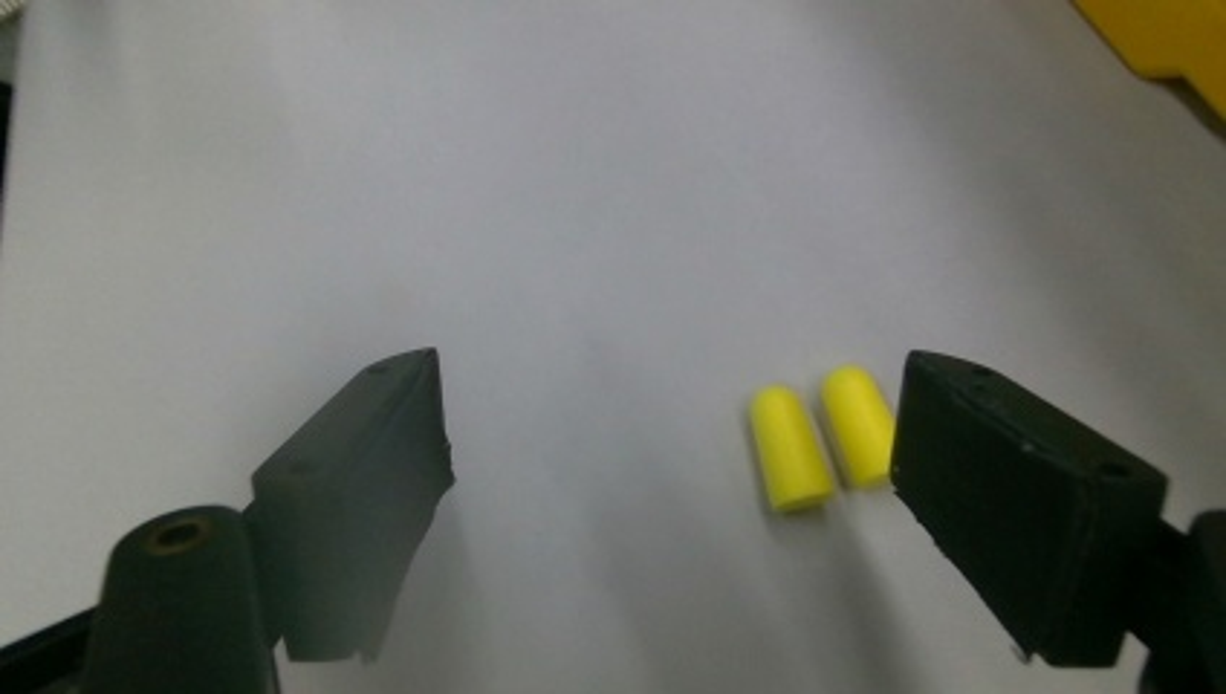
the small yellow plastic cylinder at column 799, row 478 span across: 1.1 cm
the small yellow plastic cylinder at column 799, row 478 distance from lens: 11.9 cm
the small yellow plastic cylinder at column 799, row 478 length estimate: 2.5 cm
